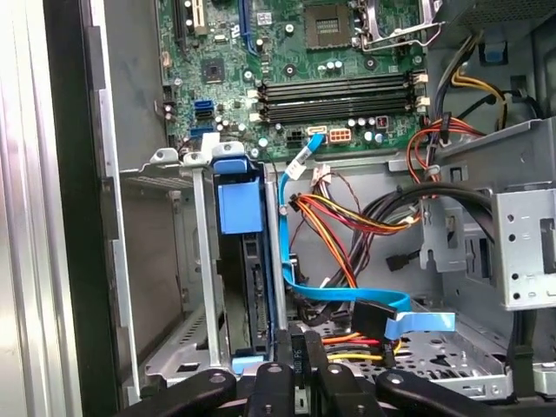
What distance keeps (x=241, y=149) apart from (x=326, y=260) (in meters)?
0.189

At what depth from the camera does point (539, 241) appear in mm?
174

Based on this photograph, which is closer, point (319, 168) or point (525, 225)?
point (525, 225)

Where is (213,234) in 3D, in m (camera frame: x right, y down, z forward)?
(-0.036, 0.012, 0.191)

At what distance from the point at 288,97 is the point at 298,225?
0.119 metres

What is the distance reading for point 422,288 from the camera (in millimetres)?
336

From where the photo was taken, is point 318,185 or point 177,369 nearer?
point 177,369

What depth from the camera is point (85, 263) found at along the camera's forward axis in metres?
0.168

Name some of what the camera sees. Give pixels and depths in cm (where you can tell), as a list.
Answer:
- blue ribbon cable [349,294]
- disk [248,287]: 18.7 cm

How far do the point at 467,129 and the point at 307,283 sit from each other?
0.196 meters

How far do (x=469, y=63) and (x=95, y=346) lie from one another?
14.92 inches

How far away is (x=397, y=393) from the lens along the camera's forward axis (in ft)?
0.326

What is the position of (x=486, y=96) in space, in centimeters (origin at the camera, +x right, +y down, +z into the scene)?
(19.9, -11.1, 32.4)

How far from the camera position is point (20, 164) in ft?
1.134

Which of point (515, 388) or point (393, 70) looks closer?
point (515, 388)

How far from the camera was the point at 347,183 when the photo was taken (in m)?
0.332

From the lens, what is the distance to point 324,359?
4.70 inches

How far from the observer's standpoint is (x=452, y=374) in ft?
0.640
